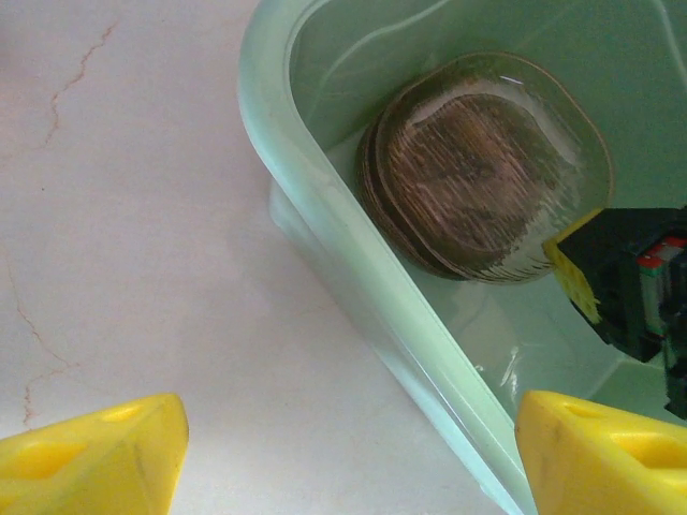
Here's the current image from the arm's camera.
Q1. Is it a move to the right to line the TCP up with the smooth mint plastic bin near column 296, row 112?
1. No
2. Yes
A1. 1

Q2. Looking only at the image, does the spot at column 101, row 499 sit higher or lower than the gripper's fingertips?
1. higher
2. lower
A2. 2

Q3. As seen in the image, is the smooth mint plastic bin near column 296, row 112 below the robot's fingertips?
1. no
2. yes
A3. 1

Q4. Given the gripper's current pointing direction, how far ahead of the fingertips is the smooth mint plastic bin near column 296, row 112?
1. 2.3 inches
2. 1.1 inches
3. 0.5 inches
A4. 1

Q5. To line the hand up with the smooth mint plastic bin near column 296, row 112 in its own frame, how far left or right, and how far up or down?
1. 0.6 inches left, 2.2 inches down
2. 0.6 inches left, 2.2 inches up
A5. 2

